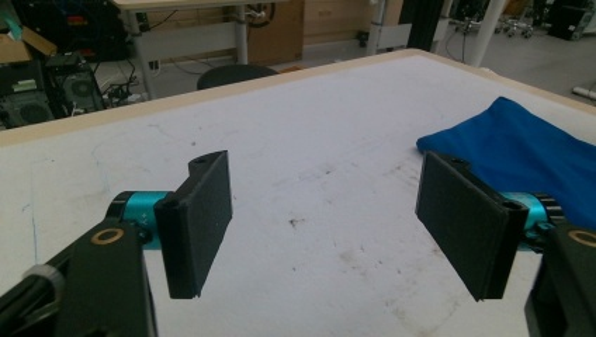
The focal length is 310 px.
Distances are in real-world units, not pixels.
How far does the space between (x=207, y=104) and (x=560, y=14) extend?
4.473 metres

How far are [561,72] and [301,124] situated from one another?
10.258 ft

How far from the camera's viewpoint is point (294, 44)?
249.4 centimetres

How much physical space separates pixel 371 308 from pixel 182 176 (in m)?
0.203

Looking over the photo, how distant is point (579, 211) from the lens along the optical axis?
27.5 cm

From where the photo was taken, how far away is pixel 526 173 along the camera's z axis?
1.034 feet

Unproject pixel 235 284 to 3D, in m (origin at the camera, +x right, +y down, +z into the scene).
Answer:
(-0.042, 0.078, 0.206)

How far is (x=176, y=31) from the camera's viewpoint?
1.612m

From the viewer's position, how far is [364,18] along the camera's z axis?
2955 millimetres

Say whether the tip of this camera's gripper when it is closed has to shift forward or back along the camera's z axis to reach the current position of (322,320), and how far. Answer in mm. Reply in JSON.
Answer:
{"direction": "forward", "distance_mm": 77}

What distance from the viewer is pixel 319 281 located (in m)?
0.211

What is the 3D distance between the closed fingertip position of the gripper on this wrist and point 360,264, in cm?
13.5

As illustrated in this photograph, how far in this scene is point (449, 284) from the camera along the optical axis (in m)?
0.213

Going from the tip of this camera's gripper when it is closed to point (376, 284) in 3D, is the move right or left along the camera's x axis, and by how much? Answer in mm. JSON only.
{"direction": "right", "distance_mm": 44}

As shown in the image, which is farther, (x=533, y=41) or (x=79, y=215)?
(x=533, y=41)

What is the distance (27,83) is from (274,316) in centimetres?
151.7

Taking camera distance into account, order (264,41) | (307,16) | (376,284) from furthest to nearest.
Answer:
1. (307,16)
2. (264,41)
3. (376,284)

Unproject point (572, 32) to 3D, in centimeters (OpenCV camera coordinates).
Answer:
(295.6, -146.1, 326.9)

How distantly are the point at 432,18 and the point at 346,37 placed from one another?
3.786 feet

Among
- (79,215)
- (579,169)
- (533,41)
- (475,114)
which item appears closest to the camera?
(79,215)

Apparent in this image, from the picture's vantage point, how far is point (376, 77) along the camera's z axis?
1.704 feet

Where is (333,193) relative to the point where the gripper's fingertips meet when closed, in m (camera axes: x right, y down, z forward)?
(0.023, 0.021, 0.172)

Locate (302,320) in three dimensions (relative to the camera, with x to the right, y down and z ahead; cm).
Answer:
(0.3, 9.4, 18.8)

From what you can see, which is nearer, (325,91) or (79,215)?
(79,215)

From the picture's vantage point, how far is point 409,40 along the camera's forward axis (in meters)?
2.021

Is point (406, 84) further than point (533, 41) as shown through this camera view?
No

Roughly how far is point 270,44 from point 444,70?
80.06 inches
